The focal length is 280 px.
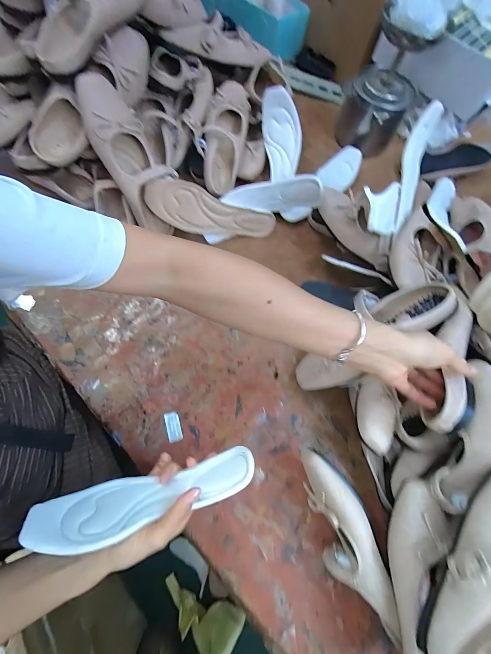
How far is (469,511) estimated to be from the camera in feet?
0.987

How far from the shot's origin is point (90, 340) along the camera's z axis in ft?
1.554

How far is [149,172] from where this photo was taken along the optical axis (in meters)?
0.474

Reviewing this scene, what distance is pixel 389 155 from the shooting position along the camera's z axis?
2.254 feet

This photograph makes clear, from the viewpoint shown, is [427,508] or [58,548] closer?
[58,548]

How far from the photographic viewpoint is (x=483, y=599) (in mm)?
258

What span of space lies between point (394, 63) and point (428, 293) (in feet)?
1.603

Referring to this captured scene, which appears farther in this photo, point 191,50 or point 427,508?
point 191,50

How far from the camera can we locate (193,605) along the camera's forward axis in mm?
871

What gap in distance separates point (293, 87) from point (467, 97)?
0.389 m

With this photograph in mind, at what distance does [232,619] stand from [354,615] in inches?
29.36

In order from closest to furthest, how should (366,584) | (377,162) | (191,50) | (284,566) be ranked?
(366,584), (284,566), (191,50), (377,162)

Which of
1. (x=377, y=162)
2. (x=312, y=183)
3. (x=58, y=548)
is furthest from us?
(x=377, y=162)

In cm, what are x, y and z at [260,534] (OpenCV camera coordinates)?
(2.0, 28.7, 39.3)

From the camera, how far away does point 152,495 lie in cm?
32.5

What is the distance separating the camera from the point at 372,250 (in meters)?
0.503

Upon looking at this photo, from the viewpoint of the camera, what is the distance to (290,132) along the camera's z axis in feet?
1.850

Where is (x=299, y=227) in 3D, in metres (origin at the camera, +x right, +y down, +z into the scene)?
(0.110, -0.204, 0.585)

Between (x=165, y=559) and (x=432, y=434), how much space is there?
0.949 meters

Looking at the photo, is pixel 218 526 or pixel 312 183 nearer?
pixel 218 526

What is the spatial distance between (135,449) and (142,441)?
1.4cm

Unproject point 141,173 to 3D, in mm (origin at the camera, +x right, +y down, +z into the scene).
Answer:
(-171, -253, 470)

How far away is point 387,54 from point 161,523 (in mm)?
981
